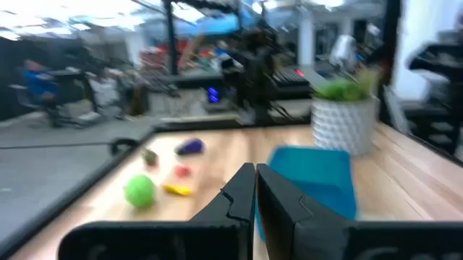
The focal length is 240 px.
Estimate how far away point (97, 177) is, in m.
0.510
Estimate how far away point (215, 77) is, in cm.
110.9
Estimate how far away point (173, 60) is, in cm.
108.2
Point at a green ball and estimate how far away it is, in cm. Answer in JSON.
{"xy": [139, 191], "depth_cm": 39.6}
